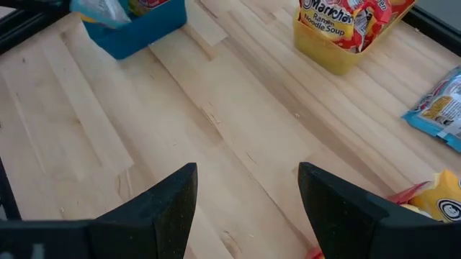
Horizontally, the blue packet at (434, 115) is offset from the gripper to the right.
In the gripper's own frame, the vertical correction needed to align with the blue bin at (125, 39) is 6.4 centimetres up.
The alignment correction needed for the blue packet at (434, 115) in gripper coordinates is 28.0 centimetres right and 3.8 centimetres down.
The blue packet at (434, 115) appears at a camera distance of 32.6 centimetres.
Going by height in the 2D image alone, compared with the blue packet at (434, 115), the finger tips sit lower.
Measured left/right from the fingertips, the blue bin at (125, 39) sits 20.0 centimetres left.
